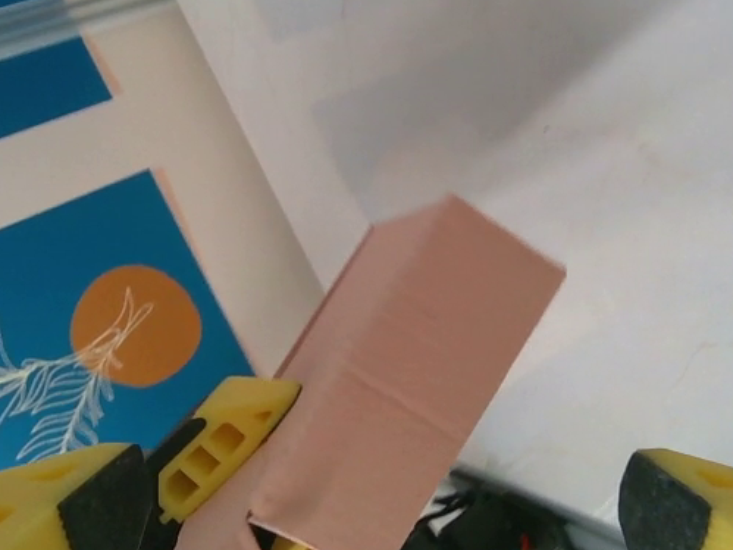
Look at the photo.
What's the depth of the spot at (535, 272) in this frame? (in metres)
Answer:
0.159 metres.
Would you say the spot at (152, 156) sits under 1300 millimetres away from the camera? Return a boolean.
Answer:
True
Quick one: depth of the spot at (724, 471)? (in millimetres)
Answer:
80 millimetres.
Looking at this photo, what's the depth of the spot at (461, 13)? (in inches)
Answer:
11.7 inches.
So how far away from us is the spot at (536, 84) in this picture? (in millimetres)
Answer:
273 millimetres.
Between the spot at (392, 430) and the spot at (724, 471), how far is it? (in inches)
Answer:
3.5 inches.
